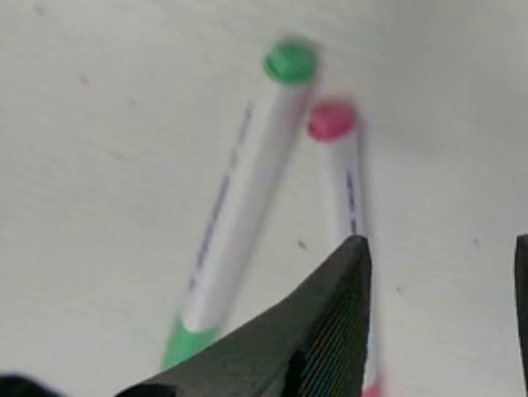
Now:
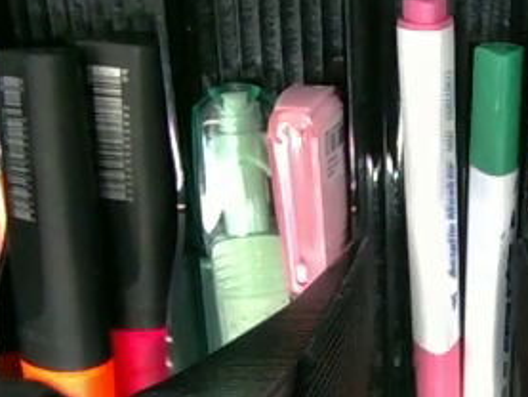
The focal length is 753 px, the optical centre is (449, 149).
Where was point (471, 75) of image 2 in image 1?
out of view
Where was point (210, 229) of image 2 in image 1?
out of view
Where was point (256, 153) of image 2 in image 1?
out of view
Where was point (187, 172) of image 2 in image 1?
out of view
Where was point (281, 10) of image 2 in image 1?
out of view
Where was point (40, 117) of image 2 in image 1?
out of view
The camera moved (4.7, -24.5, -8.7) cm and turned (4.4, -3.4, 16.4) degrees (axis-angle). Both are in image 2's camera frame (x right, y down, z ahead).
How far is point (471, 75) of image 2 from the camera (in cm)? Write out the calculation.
In image 1: out of view, so can't triangulate
Estimated depth ≈ 18.2 cm
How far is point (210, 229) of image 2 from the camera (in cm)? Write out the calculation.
In image 1: out of view, so can't triangulate
Estimated depth ≈ 18.3 cm
